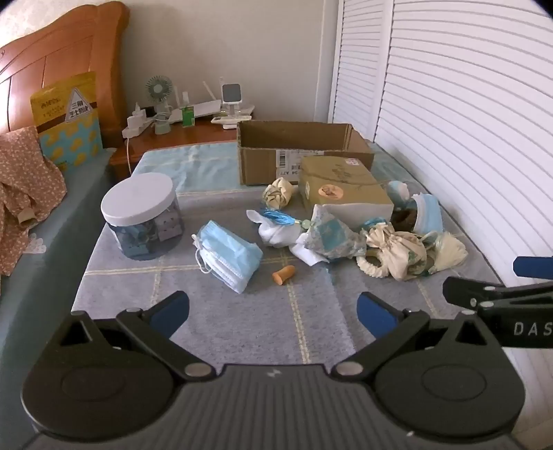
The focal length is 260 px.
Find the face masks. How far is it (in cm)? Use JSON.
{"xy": [230, 254], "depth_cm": 26.9}
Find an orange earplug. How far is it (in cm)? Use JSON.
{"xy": [283, 275], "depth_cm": 27.1}
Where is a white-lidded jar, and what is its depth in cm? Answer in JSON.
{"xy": [141, 214], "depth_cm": 25.6}
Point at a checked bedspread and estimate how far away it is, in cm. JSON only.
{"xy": [242, 322], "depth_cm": 23.9}
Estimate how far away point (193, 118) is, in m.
0.816
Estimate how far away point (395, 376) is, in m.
0.053
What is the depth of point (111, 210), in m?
0.259
